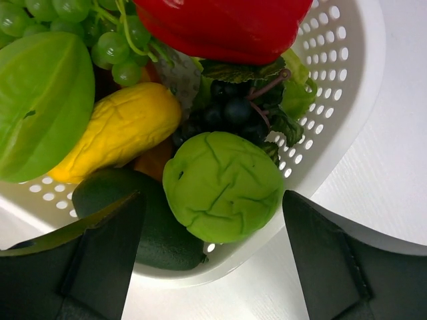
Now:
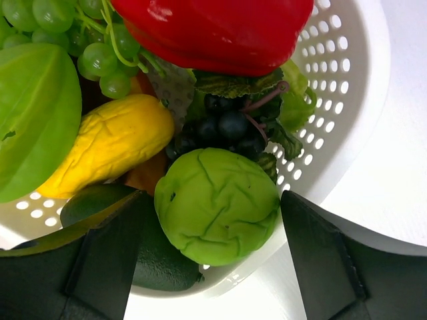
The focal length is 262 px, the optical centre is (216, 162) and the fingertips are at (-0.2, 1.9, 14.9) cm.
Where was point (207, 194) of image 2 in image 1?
[213, 171]
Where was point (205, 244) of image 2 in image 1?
[211, 219]
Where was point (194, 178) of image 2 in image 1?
[201, 156]
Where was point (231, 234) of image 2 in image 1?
[236, 209]
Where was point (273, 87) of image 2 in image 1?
[275, 75]
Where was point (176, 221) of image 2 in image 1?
[184, 196]
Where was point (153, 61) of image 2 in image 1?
[162, 52]
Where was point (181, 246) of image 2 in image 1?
[188, 221]
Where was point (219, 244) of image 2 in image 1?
[224, 219]
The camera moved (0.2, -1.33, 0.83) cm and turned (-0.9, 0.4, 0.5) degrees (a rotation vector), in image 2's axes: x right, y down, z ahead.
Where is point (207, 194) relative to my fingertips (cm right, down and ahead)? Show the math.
In image 1: (213, 171)
Lens distortion: small
Without the rotation = (213, 171) rotated by (0.9, -0.4, -0.5) degrees = (211, 167)
Disparity in y = 167 − 194 = -27 px
Pixels from centre = 167 − 162 = 5 px
Depth = (focal length × move down − pixels from centre × move ahead) ÷ disparity = (262 × (-1.33) − 5 × 0.83) ÷ (-27) = (-348.46 − 4.15) ÷ (-27) = -352.61 ÷ (-27) = 13.1 cm
Right of the camera = (x − centre x) × depth ÷ focal length = (207 − 216) × 13.1 ÷ 262 = -0.4 cm
Down from the camera = (y − centre y) × depth ÷ focal length = (194 − 162) × 13.1 ÷ 262 = 1.6 cm
From the fingertips = (right, down, depth) − fingertips = (-0.4, 1.6, 13.1) − (-0.2, 1.9, 14.9) = (-0.2, -0.3, -1.8) cm
Would the fingertips close on that exact spot? maybe
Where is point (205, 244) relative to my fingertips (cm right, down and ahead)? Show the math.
In image 1: (211, 219)
Lens distortion: small
Without the rotation = (211, 219) rotated by (0.9, -0.4, -0.5) degrees = (210, 215)
Disparity in y = 215 − 244 = -29 px
Pixels from centre = 215 − 162 = 53 px
Depth = (focal length × move down − pixels from centre × move ahead) ÷ disparity = (262 × (-1.33) − 53 × 0.83) ÷ (-29) = (-348.46 − 43.99) ÷ (-29) = -392.45 ÷ (-29) = 13.5 cm
Right of the camera = (x − centre x) × depth ÷ focal length = (205 − 216) × 13.5 ÷ 262 = -0.6 cm
Down from the camera = (y − centre y) × depth ÷ focal length = (244 − 162) × 13.5 ÷ 262 = 4.2 cm
From the fingertips = (right, down, depth) − fingertips = (-0.6, 4.2, 13.5) − (-0.2, 1.9, 14.9) = (-0.4, 2.3, -1.4) cm
Would the fingertips close on that exact spot? maybe
